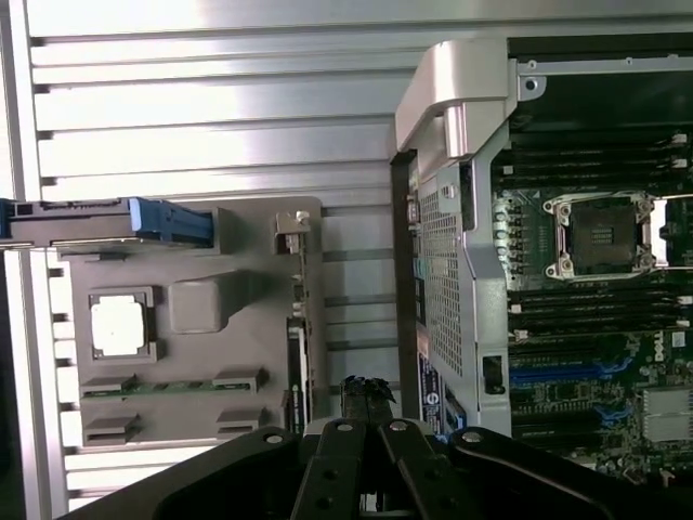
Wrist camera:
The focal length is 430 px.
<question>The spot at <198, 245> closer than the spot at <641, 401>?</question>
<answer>yep</answer>
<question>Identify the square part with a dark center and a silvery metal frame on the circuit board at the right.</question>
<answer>It is a CPU socket.</answer>
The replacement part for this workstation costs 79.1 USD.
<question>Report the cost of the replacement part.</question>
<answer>79.1 USD</answer>
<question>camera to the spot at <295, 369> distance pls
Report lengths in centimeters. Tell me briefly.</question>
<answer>Looks like 29.9 cm.</answer>
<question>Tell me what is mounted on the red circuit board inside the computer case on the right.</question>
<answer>The circuit board in that case is green, not red, and it has a CPU socket and several slots mounted on it.</answer>
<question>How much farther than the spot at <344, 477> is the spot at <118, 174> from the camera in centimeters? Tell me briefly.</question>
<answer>Around 28.7 cm, I think.</answer>
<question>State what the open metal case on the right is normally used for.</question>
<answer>It is normally used to house and protect computer components.</answer>
